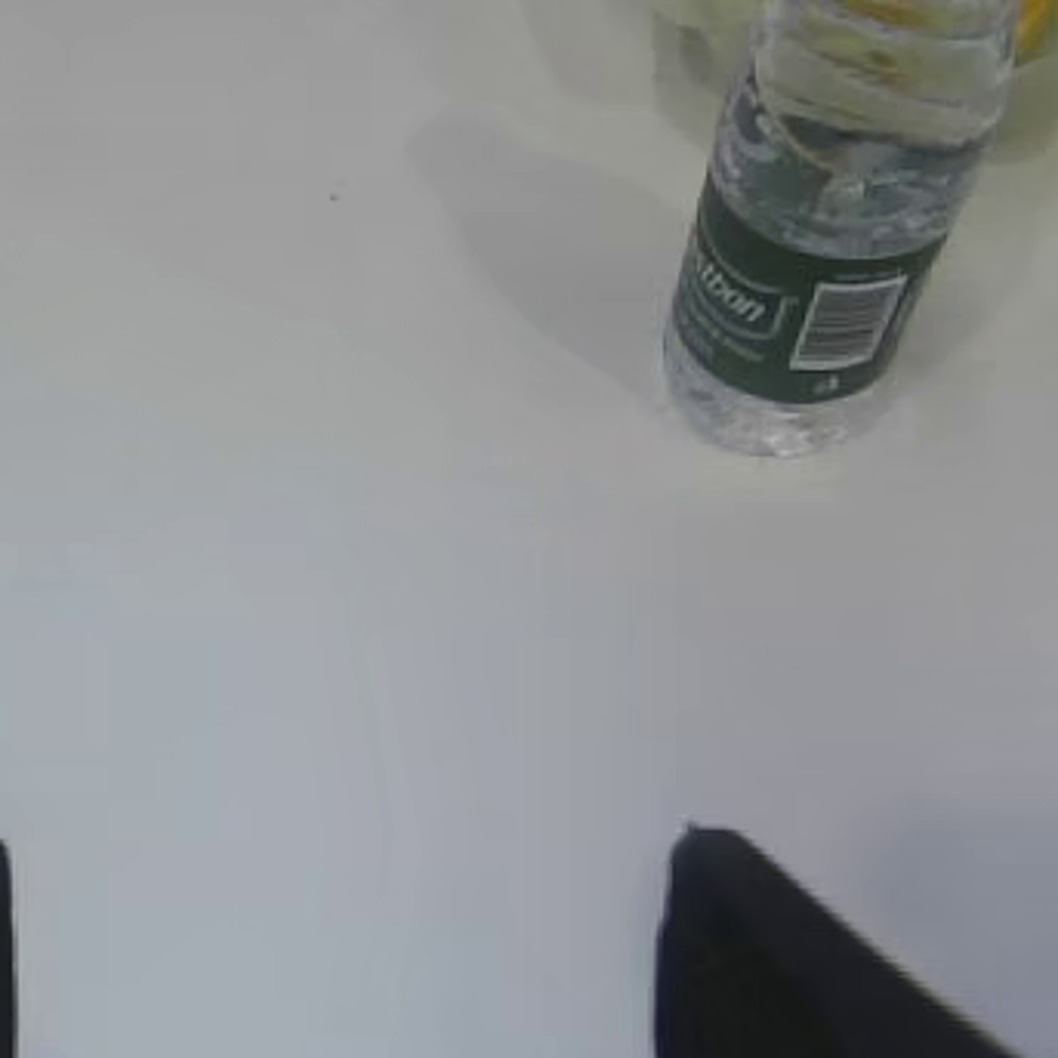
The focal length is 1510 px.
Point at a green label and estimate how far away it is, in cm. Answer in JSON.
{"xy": [788, 328], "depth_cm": 36.5}
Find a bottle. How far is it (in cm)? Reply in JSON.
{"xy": [865, 106], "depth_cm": 31.8}
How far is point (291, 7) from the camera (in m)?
0.519
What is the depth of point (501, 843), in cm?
35.5
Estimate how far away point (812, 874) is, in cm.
34.9
